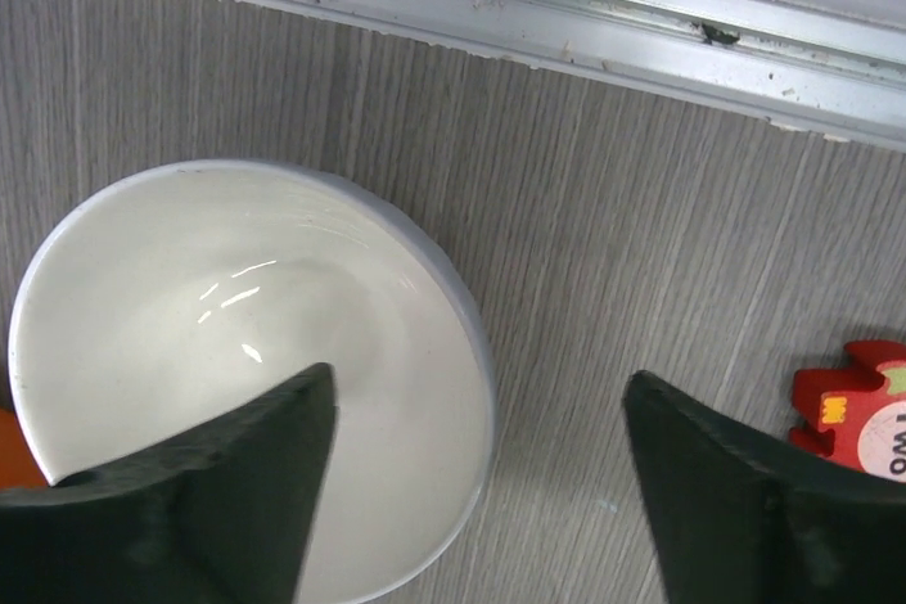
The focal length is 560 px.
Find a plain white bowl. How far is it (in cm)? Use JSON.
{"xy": [248, 373], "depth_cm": 18.1}
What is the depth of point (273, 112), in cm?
17.4
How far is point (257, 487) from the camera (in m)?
0.10
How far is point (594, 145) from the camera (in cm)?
17.1
